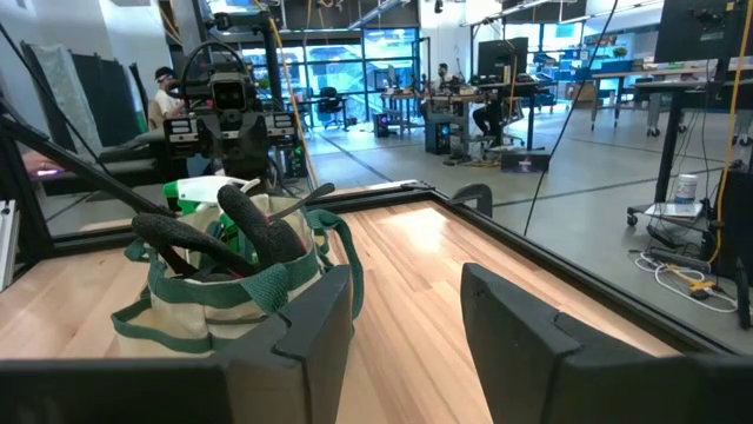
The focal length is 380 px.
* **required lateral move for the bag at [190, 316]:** left
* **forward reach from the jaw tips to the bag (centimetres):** 9.4
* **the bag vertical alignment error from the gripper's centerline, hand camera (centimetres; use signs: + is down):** 8.1
